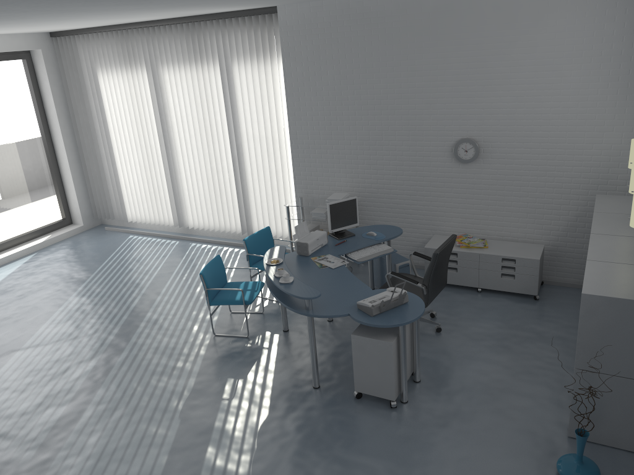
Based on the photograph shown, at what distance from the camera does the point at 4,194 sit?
8.45m

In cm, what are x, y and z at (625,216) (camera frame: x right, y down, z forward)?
(268, -18, 477)

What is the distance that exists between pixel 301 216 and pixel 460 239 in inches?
80.1

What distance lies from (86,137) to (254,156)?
3.21m

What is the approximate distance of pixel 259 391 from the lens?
4.73m

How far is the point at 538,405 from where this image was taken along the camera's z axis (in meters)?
4.28

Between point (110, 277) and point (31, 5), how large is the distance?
4.13 m

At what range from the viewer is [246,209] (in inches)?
313

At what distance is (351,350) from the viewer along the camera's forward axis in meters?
5.23

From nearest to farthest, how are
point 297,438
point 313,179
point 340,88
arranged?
point 297,438, point 340,88, point 313,179

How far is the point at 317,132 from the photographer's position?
6894mm

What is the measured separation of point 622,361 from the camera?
3.57 m

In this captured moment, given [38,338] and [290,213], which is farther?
[290,213]

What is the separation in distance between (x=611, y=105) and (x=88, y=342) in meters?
5.79

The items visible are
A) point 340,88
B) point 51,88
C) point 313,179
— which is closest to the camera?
point 340,88

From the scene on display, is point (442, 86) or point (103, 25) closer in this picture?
point (442, 86)

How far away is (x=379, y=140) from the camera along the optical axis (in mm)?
6556

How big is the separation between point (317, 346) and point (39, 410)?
251 cm

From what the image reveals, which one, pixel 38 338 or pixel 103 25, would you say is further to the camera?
pixel 103 25

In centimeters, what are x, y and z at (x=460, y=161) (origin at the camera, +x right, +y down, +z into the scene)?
(161, -85, 613)

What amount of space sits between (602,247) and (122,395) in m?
4.16

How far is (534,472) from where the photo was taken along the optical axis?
366 cm

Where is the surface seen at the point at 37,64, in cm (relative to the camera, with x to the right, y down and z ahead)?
(-435, -270, 855)
